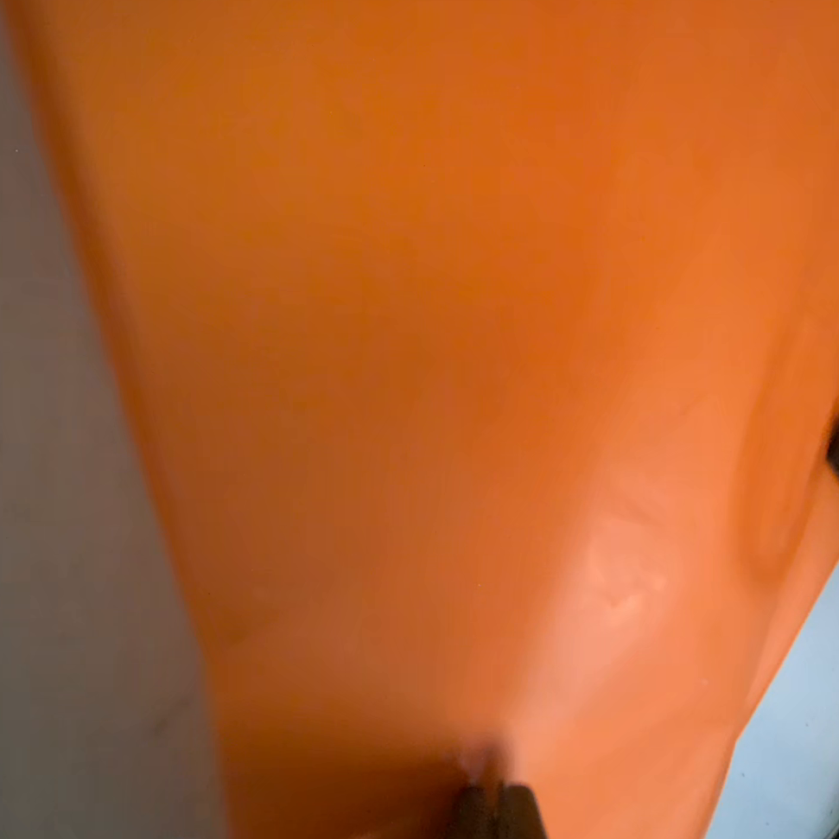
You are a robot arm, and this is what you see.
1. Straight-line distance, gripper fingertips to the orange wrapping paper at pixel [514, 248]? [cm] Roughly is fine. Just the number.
8
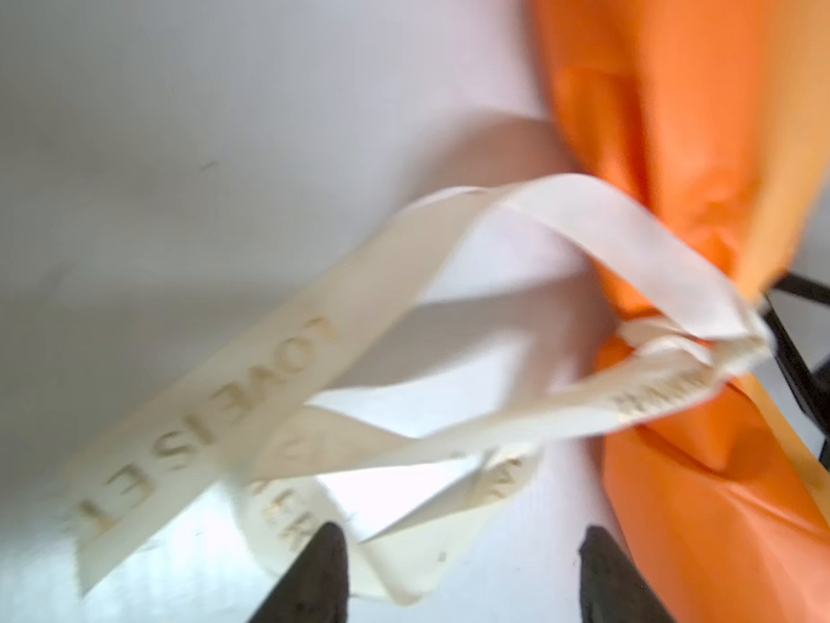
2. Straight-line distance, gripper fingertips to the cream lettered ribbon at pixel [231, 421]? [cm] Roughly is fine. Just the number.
7
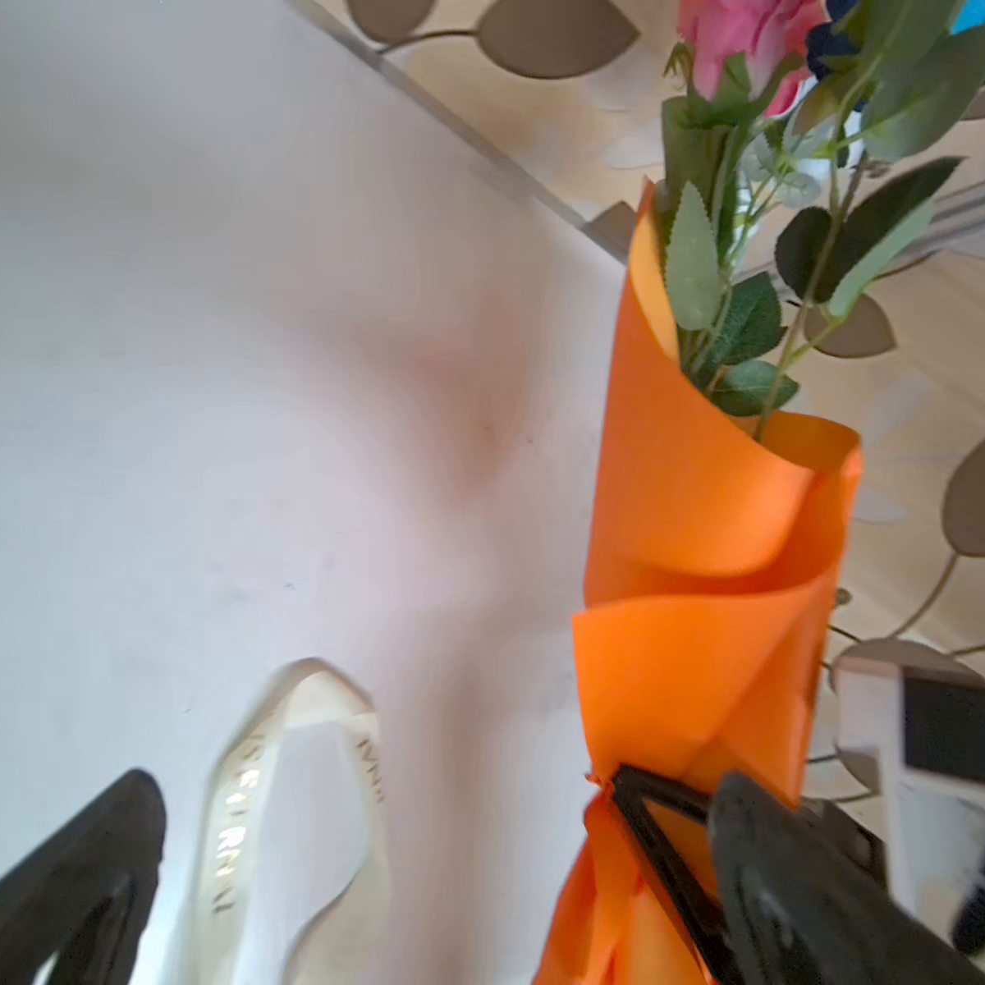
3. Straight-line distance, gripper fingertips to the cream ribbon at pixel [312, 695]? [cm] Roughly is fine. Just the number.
22
